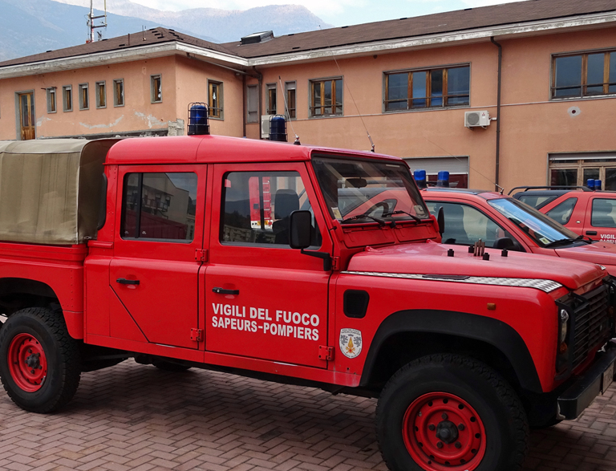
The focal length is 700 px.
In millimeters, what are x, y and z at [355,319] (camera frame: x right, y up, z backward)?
(310, -547, -4549)

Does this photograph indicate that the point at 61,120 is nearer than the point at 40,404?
No

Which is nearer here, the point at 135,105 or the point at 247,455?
the point at 247,455

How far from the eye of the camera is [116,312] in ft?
18.4

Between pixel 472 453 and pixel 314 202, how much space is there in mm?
1901

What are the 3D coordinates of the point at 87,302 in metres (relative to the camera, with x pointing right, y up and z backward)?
(-1.83, -0.55, -5.75)

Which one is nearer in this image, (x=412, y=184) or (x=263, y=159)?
(x=263, y=159)

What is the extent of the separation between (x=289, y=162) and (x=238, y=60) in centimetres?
2269

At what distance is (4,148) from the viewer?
6298 mm

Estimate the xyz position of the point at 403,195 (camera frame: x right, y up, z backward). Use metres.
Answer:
(0.77, 0.32, -5.72)

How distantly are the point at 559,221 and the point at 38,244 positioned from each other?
7934 mm

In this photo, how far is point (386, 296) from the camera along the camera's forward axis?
4437mm

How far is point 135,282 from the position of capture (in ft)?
17.9

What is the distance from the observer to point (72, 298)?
228 inches

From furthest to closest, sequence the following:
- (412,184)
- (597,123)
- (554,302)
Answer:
(597,123) > (412,184) > (554,302)

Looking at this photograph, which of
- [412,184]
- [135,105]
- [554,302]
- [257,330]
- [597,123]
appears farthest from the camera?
[135,105]

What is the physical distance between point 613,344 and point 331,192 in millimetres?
2345

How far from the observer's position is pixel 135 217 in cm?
562

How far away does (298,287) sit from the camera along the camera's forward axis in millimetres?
4735

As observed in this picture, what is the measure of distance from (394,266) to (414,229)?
110 centimetres

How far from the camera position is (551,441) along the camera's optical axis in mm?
5516

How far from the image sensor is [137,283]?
5.46m

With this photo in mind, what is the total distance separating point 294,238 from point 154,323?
5.17 feet
